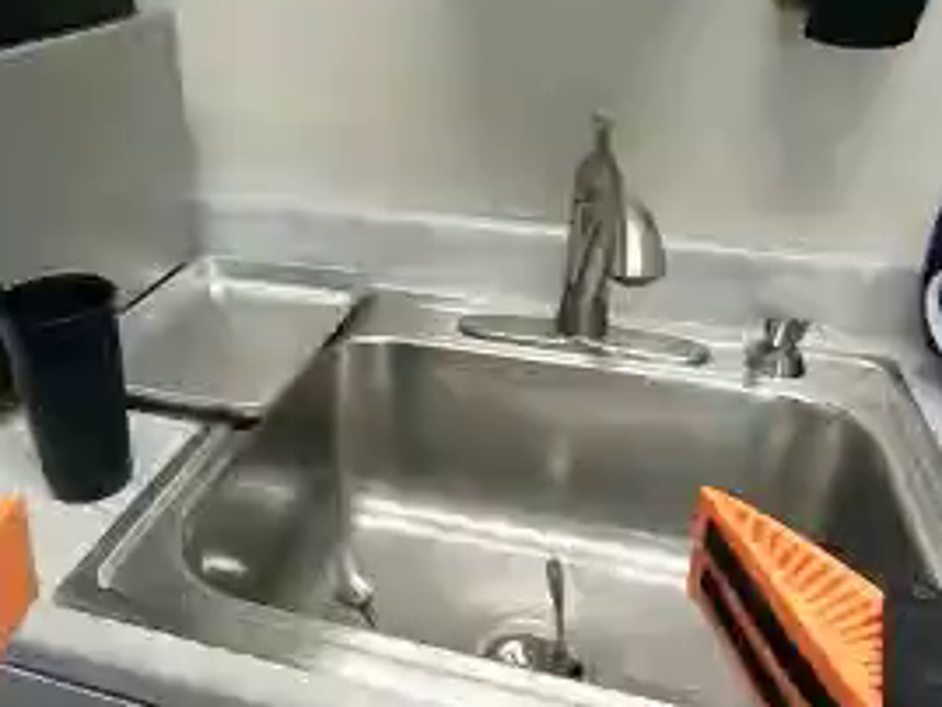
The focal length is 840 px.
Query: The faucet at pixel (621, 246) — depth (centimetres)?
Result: 66.4 centimetres
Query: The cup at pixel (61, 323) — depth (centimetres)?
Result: 60.1 centimetres
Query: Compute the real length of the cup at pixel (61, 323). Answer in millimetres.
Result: 178 millimetres
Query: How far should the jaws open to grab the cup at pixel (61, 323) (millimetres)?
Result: 77 millimetres
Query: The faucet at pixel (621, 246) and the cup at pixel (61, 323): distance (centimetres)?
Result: 43.1 centimetres
